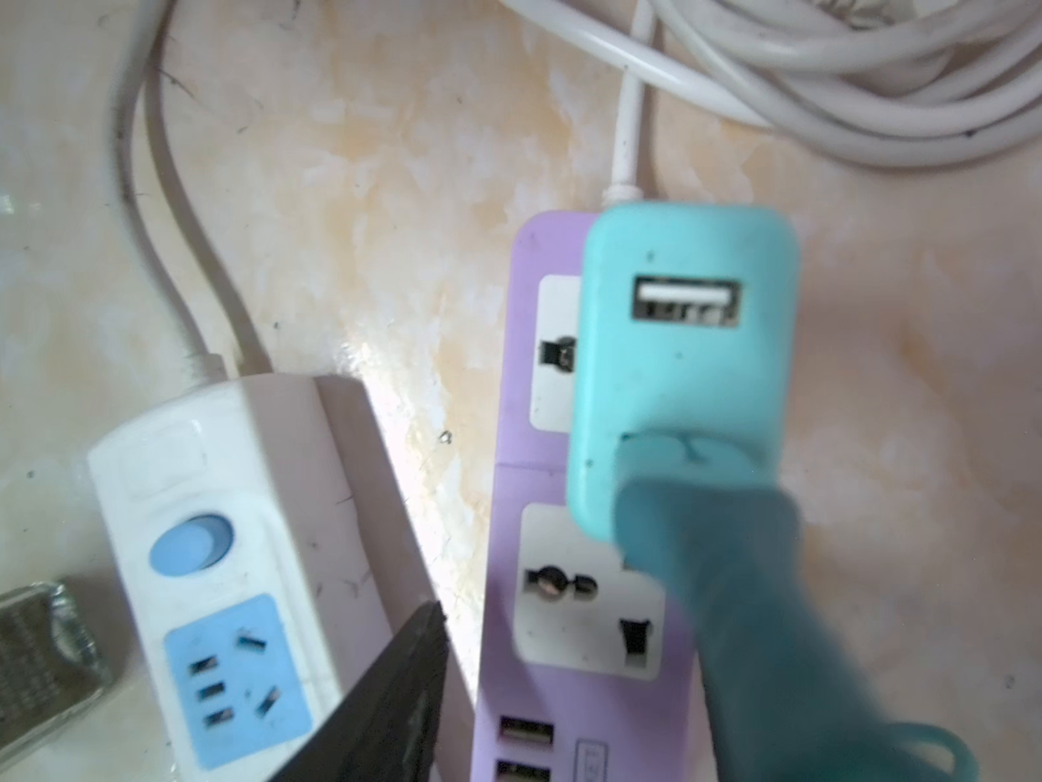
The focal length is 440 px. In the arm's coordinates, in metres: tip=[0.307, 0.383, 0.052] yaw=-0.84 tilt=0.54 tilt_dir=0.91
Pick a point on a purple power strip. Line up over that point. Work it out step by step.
Purple power strip: at (549, 711)
Spot straight below the gripper: (567, 608)
Error right in the picture ≈ -0.004 m
Error up in the picture ≈ -0.022 m
Picture right, in the arm's axes = (cos(yaw), sin(yaw)) = (cos(-0.84), sin(-0.84)) = (0.667, -0.745)
Picture up, in the arm's axes = (-sin(yaw), cos(yaw)) = (0.745, 0.667)
Move = error right × picture right + error up × picture up = -0.004 × (0.667, -0.745) + (-0.022) × (0.745, 0.667) = (-0.019, -0.012) m
Goal = tip + move = (0.307, 0.383) + (-0.019, -0.012) = (0.288, 0.371) m
Length of the move = √((-0.019)² + (-0.012)²) = 0.022 m
Lined up to begin with (within 0.02 m)? 0.022 ≥ 0.02, so no
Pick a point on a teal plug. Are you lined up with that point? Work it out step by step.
Teal plug: at (686, 353)
Spot straight below the gripper: (567, 608)
Error right in the picture ≈ 0.019 m
Error up in the picture ≈ 0.050 m
Picture right, in the arm's axes = (cos(yaw), sin(yaw)) = (cos(-0.84), sin(-0.84)) = (0.667, -0.745)
Picture up, in the arm's axes = (-sin(yaw), cos(yaw)) = (0.745, 0.667)
Move = error right × picture right + error up × picture up = 0.019 × (0.667, -0.745) + 0.050 × (0.745, 0.667) = (0.050, 0.019) m
Goal = tip + move = (0.307, 0.383) + (0.050, 0.019) = (0.357, 0.402) m
Length of the move = √(0.050² + 0.019²) = 0.053 m
Lined up (within 0.02 m)? 0.053 ≥ 0.02, so no
